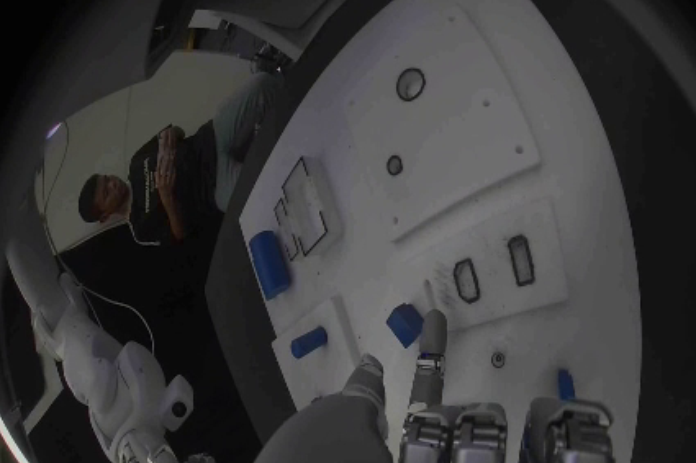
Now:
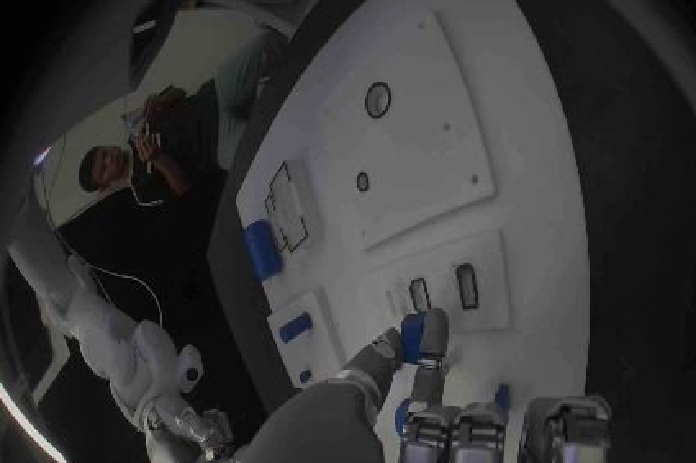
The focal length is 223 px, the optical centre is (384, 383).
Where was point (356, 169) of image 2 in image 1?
[386, 153]
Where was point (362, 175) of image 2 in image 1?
[394, 158]
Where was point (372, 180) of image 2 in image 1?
[405, 162]
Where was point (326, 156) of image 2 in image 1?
[348, 149]
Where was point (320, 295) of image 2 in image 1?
[337, 303]
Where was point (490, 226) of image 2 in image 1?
[536, 197]
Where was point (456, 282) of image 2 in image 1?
[508, 257]
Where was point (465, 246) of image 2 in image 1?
[515, 217]
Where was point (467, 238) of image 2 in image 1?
[517, 208]
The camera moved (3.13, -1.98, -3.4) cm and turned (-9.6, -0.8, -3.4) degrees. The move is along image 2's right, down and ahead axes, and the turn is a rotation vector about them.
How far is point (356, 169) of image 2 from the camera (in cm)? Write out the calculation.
In image 1: (386, 153)
Lens distortion: small
Without the rotation = (386, 153) rotated by (9.6, 0.8, 3.4) degrees = (408, 59)
Parallax in y = 59 - 169 = -110 px
Pixels from centre = 59 - 383 = -324 px
Depth = (focal length * move down - pixels from centre * move ahead) / parallax = (223 * (-1.98) - (-324) * (-3.4)) / (-110) = (-441.54 - 1101.6) / (-110) = -1543.14 / (-110) = 14.0 cm
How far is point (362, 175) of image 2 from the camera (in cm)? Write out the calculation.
In image 1: (394, 158)
Lens distortion: too large to triangulate
Estimated depth: about 13.2 cm
